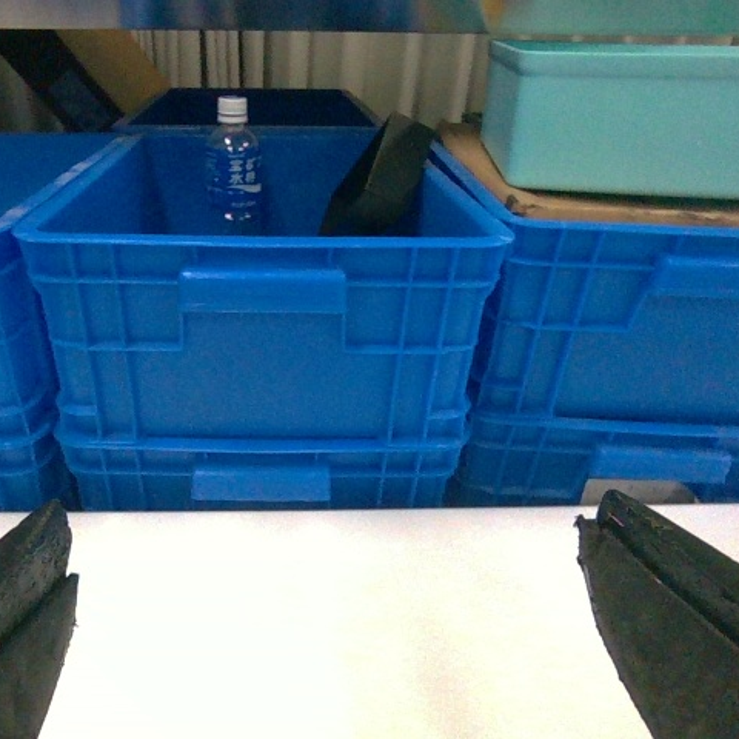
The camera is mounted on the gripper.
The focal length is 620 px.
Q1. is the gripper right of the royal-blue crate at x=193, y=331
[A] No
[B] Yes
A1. B

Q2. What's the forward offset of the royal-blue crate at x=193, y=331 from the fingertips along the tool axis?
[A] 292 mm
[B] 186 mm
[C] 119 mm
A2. A

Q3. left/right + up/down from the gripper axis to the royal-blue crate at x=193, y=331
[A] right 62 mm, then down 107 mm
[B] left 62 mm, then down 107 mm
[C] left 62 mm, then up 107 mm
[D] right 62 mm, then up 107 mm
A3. B

